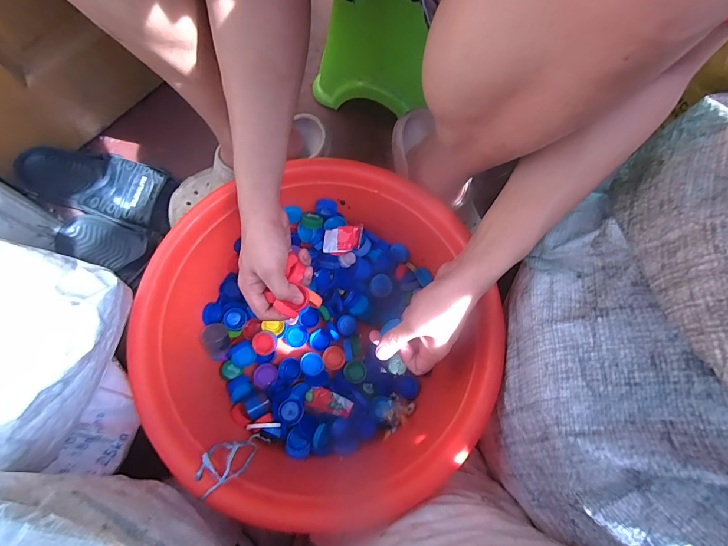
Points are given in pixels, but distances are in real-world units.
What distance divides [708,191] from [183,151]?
2.162 feet

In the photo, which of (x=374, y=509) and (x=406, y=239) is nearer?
(x=374, y=509)

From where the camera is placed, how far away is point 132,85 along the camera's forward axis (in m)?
0.586

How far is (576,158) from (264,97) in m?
0.277

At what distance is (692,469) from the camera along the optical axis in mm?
222

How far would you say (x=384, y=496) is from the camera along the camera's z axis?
0.346 meters

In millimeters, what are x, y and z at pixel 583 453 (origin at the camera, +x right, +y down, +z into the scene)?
(162, 133, 265)

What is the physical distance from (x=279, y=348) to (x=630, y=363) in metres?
0.393

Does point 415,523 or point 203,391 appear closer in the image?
point 415,523

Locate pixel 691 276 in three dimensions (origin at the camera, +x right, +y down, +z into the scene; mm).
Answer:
(230, 2, 253)

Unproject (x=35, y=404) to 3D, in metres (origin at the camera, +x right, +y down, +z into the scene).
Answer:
(-0.238, 0.095, 0.261)

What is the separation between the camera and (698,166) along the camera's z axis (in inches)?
11.63

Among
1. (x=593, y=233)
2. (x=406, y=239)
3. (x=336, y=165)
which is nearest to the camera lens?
(x=593, y=233)

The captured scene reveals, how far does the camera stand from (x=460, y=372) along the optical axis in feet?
1.378

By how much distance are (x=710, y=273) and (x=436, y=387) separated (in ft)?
0.966

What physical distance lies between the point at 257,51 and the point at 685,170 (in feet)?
1.224

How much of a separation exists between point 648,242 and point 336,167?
322 mm

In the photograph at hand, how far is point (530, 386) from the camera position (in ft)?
1.065

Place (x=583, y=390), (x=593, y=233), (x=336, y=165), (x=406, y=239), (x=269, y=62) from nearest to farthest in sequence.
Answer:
(x=583, y=390) < (x=269, y=62) < (x=593, y=233) < (x=336, y=165) < (x=406, y=239)

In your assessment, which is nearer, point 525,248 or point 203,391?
point 525,248

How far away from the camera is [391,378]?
50.4 centimetres

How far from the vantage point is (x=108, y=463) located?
1.191ft

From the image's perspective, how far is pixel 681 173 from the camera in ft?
0.986
